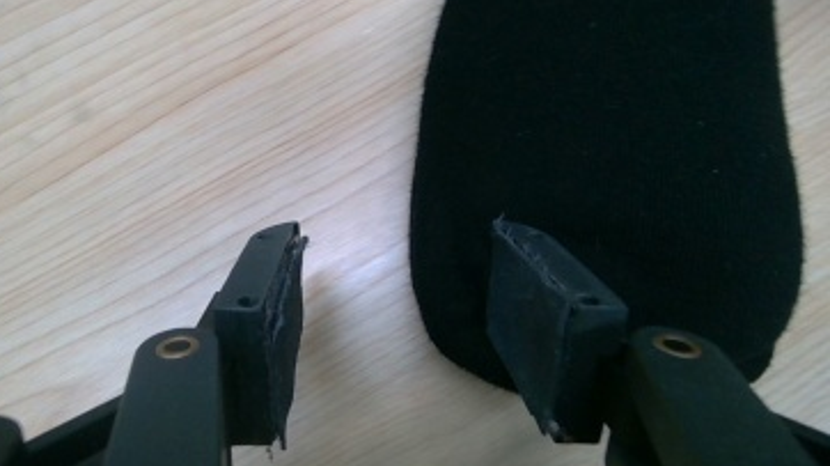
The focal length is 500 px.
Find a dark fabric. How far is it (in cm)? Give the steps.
Pixel: (606, 125)
Edges: (416, 172), (792, 172)
Apparent span = 792 - 416 = 376 px
Real span ≈ 8.0 cm
Depth = focal length × real span / apparent span = 500 × 8.0 / 376 = 10.6 cm
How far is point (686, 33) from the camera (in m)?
0.129
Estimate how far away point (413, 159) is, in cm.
12.3
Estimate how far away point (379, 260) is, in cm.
12.3
